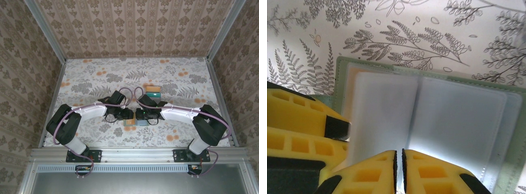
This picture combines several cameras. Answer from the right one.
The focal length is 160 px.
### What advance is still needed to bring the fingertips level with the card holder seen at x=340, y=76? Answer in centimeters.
Counting only the direction the gripper points, the card holder seen at x=340, y=76 is ahead of the jaw tips by 8.0 cm.

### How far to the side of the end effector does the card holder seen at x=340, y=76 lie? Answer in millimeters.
To line the gripper up with the card holder seen at x=340, y=76, it needs to move 57 mm left.

